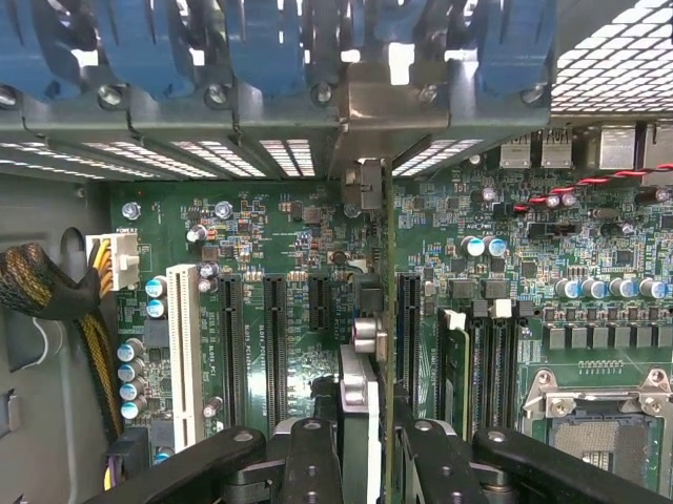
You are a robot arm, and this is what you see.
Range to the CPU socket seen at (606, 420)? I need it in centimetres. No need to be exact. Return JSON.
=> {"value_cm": 20}
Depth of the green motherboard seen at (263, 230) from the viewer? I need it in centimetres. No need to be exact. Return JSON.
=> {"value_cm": 19}
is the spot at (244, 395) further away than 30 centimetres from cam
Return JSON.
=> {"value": false}
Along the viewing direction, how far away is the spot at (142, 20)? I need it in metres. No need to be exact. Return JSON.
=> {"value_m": 0.06}
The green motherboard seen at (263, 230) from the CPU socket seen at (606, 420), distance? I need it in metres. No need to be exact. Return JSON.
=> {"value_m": 0.19}
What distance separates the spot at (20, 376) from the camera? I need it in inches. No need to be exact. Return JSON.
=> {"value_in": 6}
